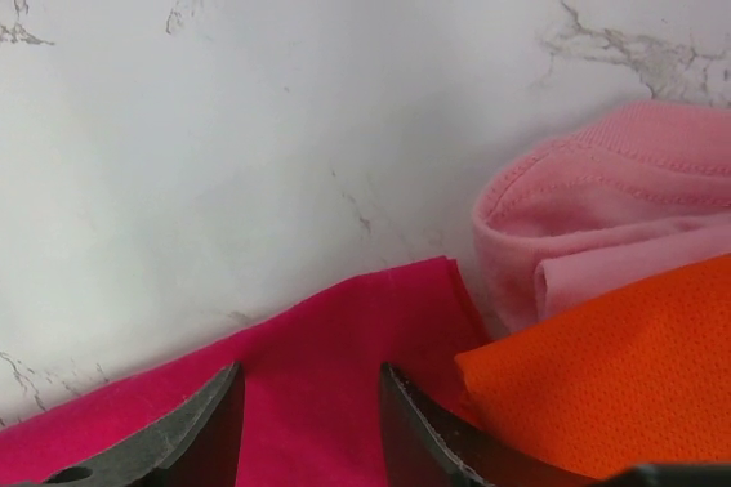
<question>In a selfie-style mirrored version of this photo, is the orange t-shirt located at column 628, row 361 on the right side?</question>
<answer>no</answer>
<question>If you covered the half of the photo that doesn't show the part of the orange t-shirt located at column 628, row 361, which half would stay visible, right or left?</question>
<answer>right</answer>
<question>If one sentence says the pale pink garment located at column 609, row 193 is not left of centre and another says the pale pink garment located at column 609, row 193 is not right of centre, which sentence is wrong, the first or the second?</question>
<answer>the second</answer>
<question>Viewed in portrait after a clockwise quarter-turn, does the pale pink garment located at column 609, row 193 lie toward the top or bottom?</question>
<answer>bottom</answer>
